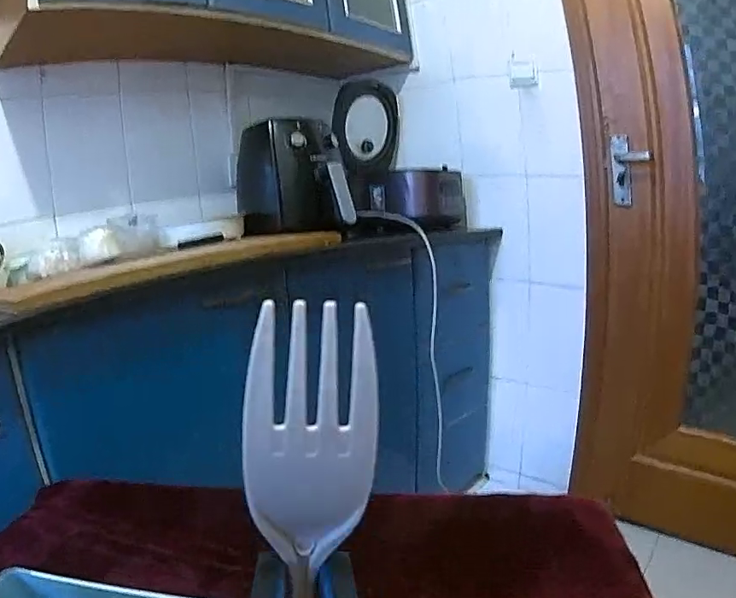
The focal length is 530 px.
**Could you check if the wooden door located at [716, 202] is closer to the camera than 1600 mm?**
yep

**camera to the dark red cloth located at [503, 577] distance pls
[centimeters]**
around 33.2 cm

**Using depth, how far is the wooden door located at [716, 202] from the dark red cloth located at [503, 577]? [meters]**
around 1.142 m

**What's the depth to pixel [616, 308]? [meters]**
around 1.260 m

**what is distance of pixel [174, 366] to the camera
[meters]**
around 0.726 m

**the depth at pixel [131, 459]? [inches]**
around 26.3 in

